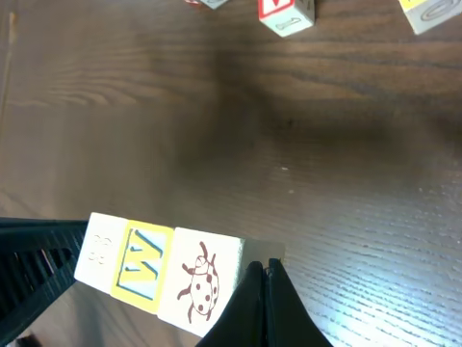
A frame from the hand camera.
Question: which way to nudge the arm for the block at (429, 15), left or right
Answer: Right

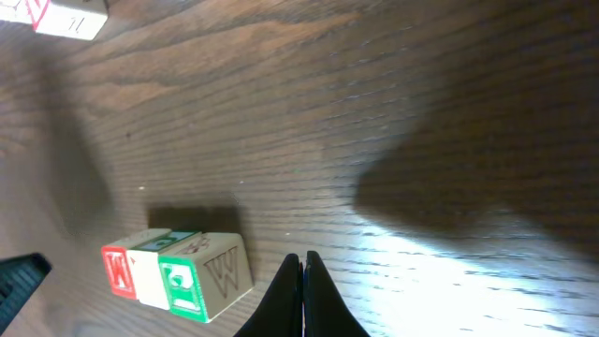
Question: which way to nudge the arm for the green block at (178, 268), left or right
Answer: Left

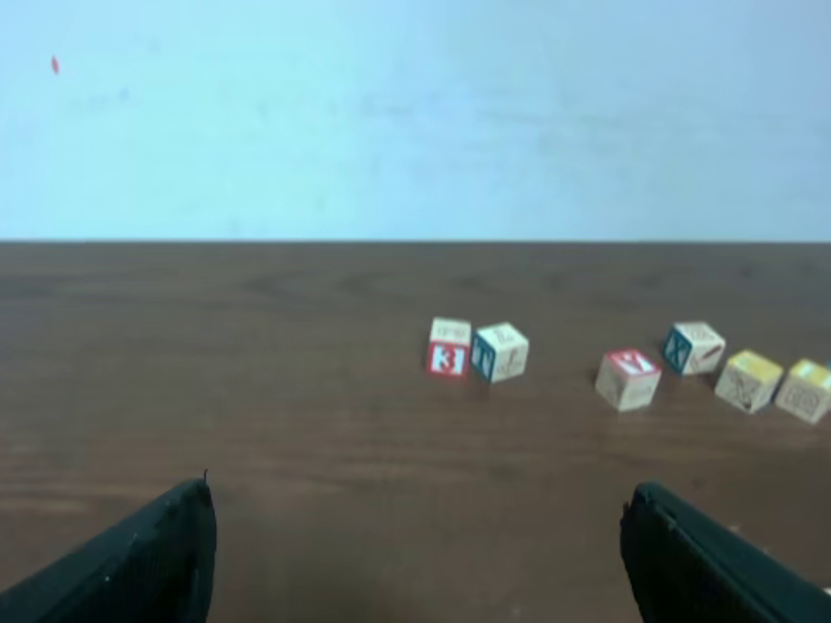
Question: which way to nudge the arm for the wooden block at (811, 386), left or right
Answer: Right

